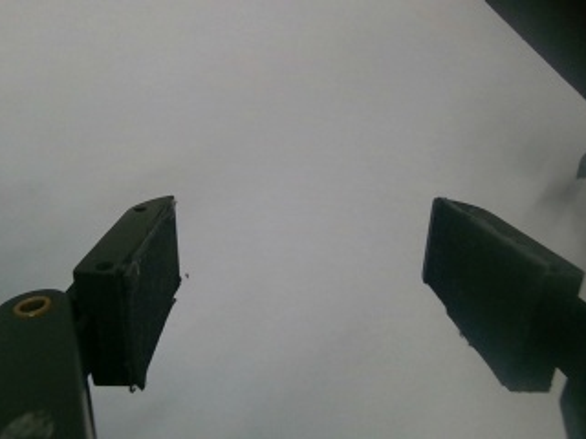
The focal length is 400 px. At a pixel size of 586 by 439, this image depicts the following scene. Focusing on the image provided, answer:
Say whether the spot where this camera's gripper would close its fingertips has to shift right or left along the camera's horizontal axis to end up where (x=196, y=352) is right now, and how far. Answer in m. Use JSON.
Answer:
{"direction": "left", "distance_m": 0.050}

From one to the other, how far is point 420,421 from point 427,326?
0.190 ft

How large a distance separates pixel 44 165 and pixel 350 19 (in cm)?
29.9

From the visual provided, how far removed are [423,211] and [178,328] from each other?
0.204 m

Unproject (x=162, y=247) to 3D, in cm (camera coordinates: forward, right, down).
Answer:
(9.0, -3.0, 0.7)

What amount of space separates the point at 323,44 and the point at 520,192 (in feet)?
0.728

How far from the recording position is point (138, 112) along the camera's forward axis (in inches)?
9.40

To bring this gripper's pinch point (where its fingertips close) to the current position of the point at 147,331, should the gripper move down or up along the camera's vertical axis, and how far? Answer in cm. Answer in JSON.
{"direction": "down", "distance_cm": 2.1}

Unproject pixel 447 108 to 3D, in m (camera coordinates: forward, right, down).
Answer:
(0.381, 0.143, -0.103)

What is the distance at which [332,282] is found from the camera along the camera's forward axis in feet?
0.814

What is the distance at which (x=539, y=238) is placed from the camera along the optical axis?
1.175ft

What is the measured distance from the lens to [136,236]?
8.0 cm

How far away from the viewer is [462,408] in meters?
0.250

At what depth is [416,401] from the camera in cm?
23.9

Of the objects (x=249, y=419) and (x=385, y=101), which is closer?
(x=249, y=419)

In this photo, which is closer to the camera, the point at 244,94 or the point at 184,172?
the point at 184,172

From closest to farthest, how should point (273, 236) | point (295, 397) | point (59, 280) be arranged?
point (59, 280)
point (295, 397)
point (273, 236)

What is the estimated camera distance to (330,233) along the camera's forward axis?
263 mm

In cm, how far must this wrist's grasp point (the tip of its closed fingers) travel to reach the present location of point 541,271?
5.8

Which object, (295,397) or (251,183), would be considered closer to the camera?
(295,397)

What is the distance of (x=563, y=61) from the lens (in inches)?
20.43

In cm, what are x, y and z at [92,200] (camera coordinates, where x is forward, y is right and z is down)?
(20.5, -10.7, -1.0)

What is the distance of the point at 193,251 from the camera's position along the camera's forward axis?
21.8cm

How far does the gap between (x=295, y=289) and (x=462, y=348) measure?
0.123 metres

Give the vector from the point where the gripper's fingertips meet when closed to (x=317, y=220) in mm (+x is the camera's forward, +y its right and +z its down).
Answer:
(151, 15, -1)

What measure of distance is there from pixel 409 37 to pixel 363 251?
0.252 m

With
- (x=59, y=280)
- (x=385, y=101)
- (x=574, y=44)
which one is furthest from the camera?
(x=574, y=44)
